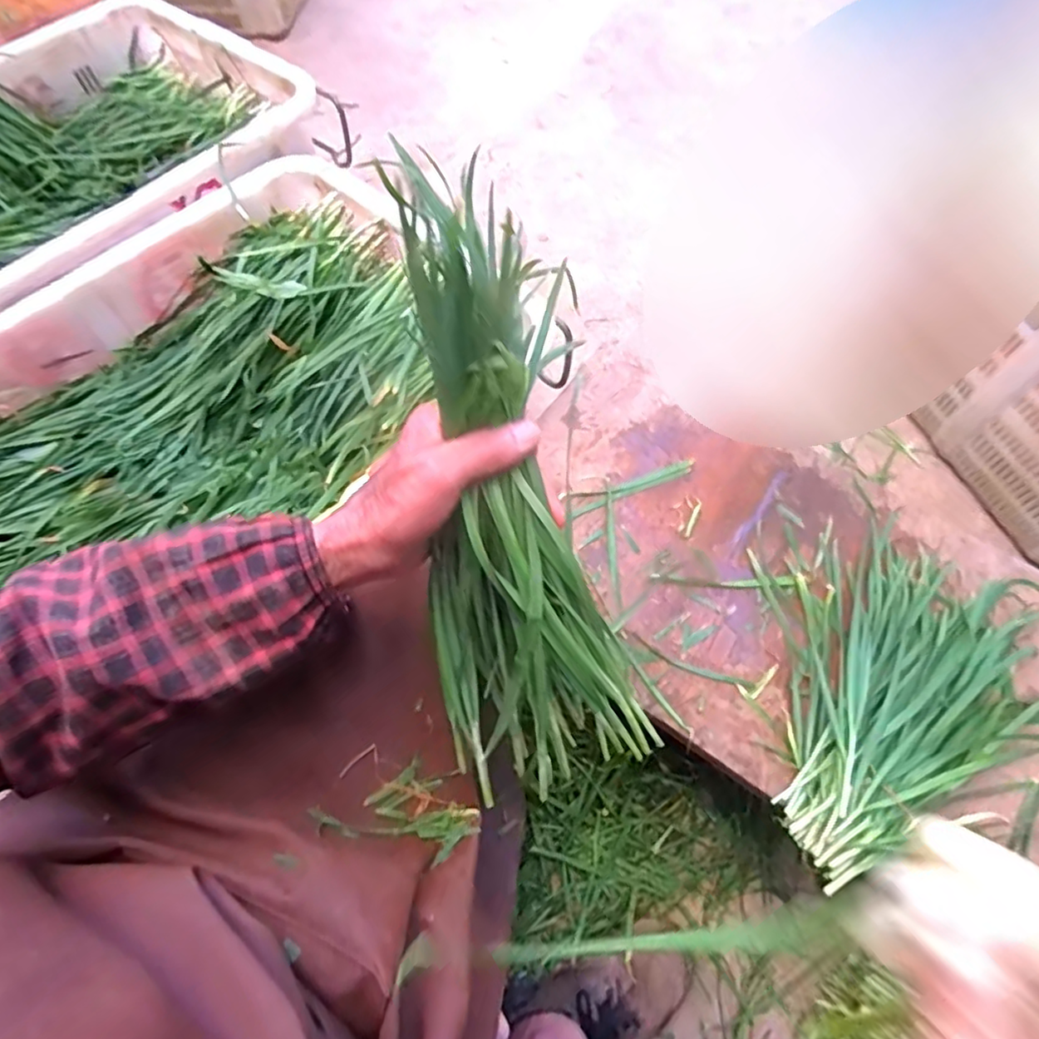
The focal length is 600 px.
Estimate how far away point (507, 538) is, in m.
0.32
